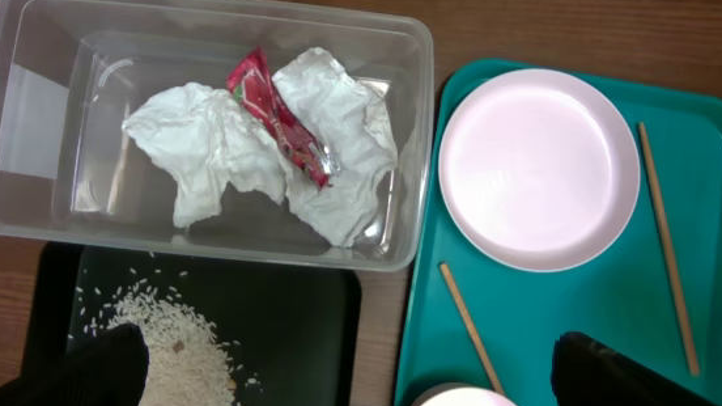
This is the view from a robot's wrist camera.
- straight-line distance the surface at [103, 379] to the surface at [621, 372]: 4 inches
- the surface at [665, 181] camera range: 16 inches
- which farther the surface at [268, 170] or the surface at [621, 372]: the surface at [268, 170]
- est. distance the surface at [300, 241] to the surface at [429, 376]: 7 inches
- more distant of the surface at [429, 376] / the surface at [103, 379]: the surface at [429, 376]
